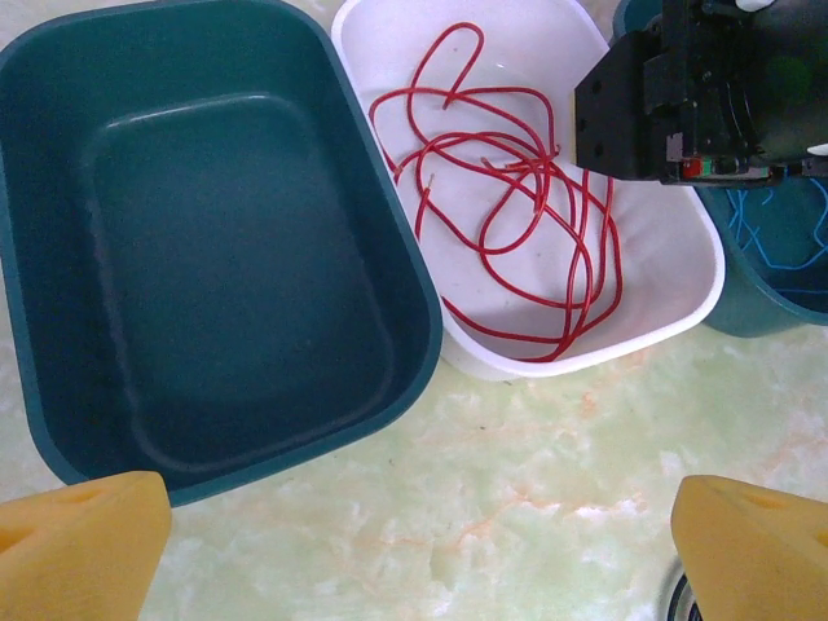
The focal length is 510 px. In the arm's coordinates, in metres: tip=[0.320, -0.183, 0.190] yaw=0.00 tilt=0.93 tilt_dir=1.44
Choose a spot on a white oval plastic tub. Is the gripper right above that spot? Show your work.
White oval plastic tub: at (545, 44)
Where the gripper would land: (358, 506)
Offset right in the image ≈ 0.104 m
Offset up in the image ≈ 0.289 m
Image right, in the arm's axes = (cos(yaw), sin(yaw)) = (cos(0.00), sin(0.00)) = (1.000, 0.000)
Image up, in the arm's axes = (-sin(yaw), cos(yaw)) = (0.000, 1.000)
Move = offset right · image right + offset up · image up = 0.104 · (1.000, 0.000) + 0.289 · (0.000, 1.000) = (0.104, 0.289) m
New position = tip + move = (0.320, -0.183) + (0.104, 0.289) = (0.424, 0.106) m
Distance to move = √(0.104² + 0.289²) = 0.307 m
Lined up (within 0.02 m)? 0.307 ≥ 0.02, so no
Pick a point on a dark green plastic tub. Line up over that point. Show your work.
Dark green plastic tub: at (223, 298)
Where the gripper would land: (358, 506)
Offset right in the image ≈ -0.080 m
Offset up in the image ≈ 0.103 m
Image right, in the arm's axes = (cos(yaw), sin(yaw)) = (cos(0.00), sin(0.00)) = (1.000, 0.000)
Image up, in the arm's axes = (-sin(yaw), cos(yaw)) = (0.000, 1.000)
Move = offset right · image right + offset up · image up = -0.080 · (1.000, 0.000) + 0.103 · (0.000, 1.000) = (-0.080, 0.103) m
New position = tip + move = (0.320, -0.183) + (-0.080, 0.103) = (0.240, -0.080) m
Distance to move = √((-0.080)² + 0.103²) = 0.130 m
Lined up already (within 0.02 m)? 0.130 ≥ 0.02, so no
